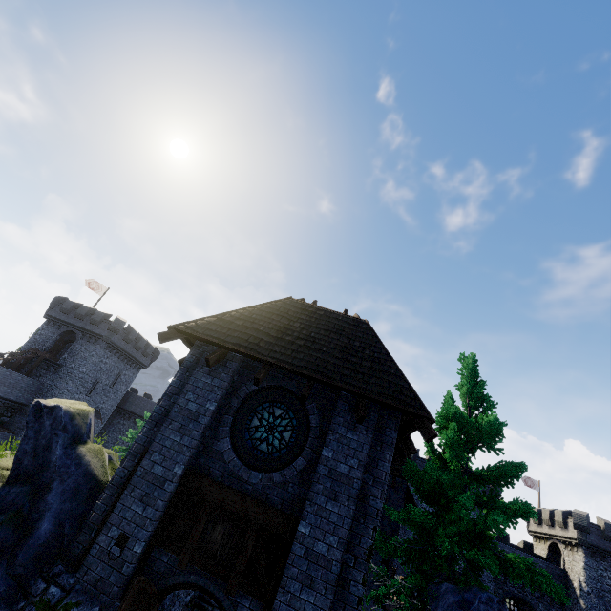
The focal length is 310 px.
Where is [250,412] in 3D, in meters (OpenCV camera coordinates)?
(-1.44, 2.81, 8.00)

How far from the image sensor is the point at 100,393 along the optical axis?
134ft

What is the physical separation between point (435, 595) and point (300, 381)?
5585 millimetres

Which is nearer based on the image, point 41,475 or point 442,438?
point 41,475

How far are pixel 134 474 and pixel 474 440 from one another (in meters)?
9.69

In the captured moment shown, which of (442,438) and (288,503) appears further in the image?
(442,438)

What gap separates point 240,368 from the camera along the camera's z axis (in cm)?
843

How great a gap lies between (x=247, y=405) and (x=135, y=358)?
43.4 meters

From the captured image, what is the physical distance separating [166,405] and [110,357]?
39.7 meters

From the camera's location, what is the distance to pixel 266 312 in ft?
33.2

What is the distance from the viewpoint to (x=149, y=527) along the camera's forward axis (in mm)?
6379

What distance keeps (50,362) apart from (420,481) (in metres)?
44.5

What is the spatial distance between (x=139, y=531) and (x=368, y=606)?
13943 mm

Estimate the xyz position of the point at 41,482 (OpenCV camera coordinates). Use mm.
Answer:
(-5937, 3983, 6871)

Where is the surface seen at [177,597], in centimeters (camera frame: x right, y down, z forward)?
(-333, 756, 792)

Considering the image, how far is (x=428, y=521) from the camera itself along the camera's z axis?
7.94m

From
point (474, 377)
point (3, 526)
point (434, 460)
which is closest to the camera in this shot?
point (3, 526)

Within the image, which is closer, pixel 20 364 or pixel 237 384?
pixel 237 384

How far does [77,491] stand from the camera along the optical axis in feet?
23.1

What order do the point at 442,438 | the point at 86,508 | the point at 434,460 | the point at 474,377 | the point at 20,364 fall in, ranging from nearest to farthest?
the point at 86,508
the point at 442,438
the point at 434,460
the point at 474,377
the point at 20,364

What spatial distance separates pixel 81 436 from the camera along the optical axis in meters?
7.95

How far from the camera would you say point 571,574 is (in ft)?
116

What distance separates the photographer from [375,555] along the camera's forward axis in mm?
15328
